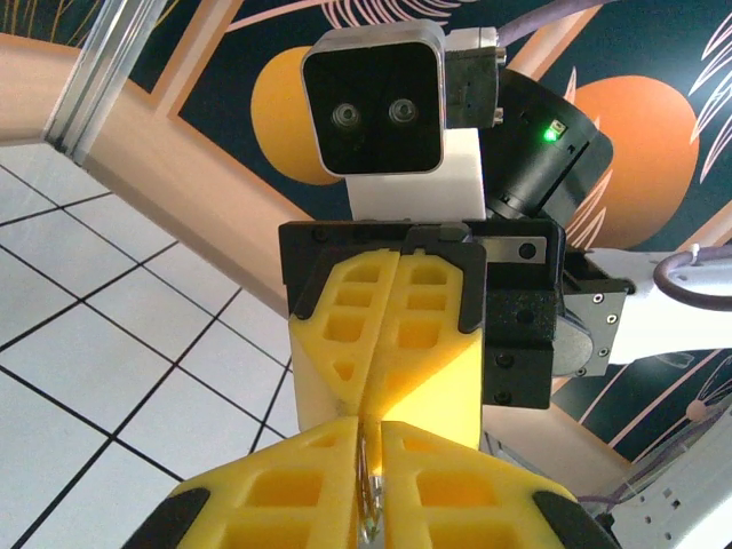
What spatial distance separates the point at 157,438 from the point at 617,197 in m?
0.616

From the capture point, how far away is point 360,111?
143 mm

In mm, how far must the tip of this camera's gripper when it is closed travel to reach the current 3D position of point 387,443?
16

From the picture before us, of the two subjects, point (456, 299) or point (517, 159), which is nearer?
point (456, 299)

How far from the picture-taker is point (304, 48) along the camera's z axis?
0.575m

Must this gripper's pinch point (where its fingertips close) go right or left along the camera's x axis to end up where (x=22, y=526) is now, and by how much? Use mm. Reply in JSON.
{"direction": "left", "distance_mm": 193}

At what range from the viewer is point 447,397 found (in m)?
0.104

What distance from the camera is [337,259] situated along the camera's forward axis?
143 mm

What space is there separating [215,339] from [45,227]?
199mm

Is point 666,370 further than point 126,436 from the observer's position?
Yes

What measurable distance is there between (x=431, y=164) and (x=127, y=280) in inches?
16.24

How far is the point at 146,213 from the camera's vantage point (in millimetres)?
628

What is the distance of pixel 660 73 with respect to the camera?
556 millimetres

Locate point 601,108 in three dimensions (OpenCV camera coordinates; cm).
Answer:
(30.4, -21.6, 57.5)

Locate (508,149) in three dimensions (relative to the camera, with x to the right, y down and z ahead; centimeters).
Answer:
(6.8, -6.0, 21.4)

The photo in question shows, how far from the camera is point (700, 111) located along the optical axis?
56.7cm

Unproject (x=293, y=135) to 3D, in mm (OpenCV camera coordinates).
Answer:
(-96, -193, 615)

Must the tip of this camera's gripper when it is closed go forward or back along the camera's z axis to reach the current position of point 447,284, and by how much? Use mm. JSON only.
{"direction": "forward", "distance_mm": 32}

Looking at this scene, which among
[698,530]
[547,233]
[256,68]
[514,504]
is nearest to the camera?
[514,504]

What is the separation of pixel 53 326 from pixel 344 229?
319 millimetres

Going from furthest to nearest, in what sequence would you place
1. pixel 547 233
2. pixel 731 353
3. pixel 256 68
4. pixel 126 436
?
pixel 731 353, pixel 256 68, pixel 126 436, pixel 547 233

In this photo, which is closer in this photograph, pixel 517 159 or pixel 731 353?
pixel 517 159

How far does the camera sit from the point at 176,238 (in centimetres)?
58.7

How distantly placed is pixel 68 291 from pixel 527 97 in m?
0.403

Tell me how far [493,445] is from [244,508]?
2.459ft

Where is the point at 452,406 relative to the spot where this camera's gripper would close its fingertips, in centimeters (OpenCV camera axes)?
(1.9, -0.4, 1.2)

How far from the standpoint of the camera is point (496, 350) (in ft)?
0.533
